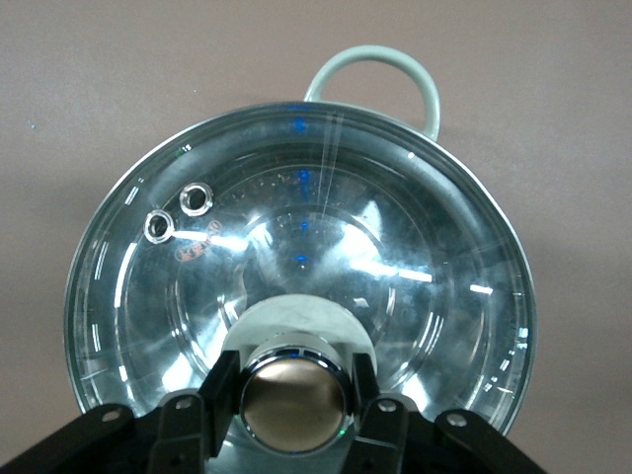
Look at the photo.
The estimated depth of point (120, 367) from the camera is 20 centimeters.
From the viewpoint of this photo, point (232, 116) is 17 centimeters away.
From the viewpoint of this photo, point (418, 34) is 30 centimeters away.
The estimated depth of point (404, 437) from the camera is 10 centimeters.
Of point (609, 363) and point (467, 375), the one farther from the camera is point (609, 363).
